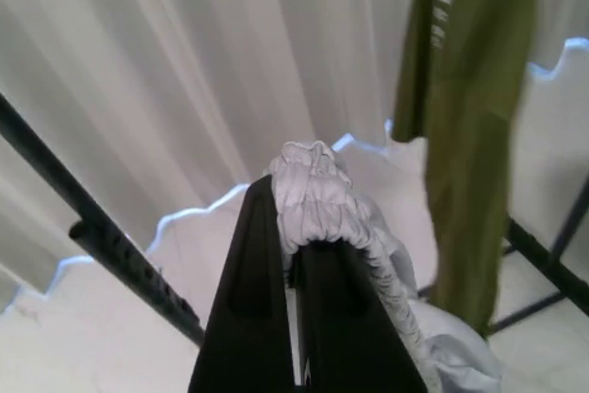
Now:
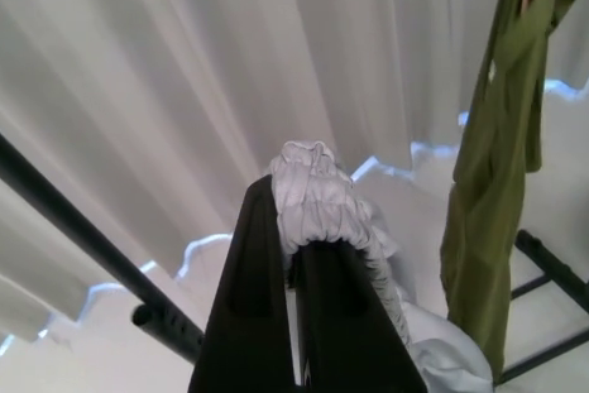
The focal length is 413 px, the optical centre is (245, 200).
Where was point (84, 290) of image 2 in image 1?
[53, 262]
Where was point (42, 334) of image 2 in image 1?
[9, 306]
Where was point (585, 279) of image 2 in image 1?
[548, 248]
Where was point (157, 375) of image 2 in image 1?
[124, 347]
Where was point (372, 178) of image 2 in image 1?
[348, 155]
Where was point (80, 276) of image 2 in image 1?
[50, 248]
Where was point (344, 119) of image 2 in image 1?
[319, 92]
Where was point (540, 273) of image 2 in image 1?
[507, 244]
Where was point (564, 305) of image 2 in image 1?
[528, 274]
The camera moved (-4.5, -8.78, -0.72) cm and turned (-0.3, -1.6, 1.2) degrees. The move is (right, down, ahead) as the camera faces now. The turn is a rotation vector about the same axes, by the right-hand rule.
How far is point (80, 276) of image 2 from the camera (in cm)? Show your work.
Match in image 1: (50, 248)
Lens distortion: small
With the camera's turn undone = (50, 248) rotated by (0.3, 1.6, -1.2) degrees = (65, 249)
Parallax in y = 249 - 276 = -27 px
Pixels from centre = 249 - 200 = 49 px
Depth = (focal length × move down - pixels from centre × move ahead) / parallax = (413 × (-8.78) - 49 × (-0.72)) / (-27) = (-3626.14 - (-35.28)) / (-27) = -3590.86 / (-27) = 133.0 cm
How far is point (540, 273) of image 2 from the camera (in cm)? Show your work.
Match in image 1: (507, 244)
Lens distortion: small
With the camera's turn undone = (507, 244) rotated by (0.3, 1.6, -1.2) degrees = (524, 237)
Parallax in y = 237 - 273 = -36 px
Pixels from centre = 237 - 200 = 37 px
Depth = (focal length × move down - pixels from centre × move ahead) / parallax = (413 × (-8.78) - 37 × (-0.72)) / (-36) = (-3626.14 - (-26.64)) / (-36) = -3599.5 / (-36) = 100.0 cm
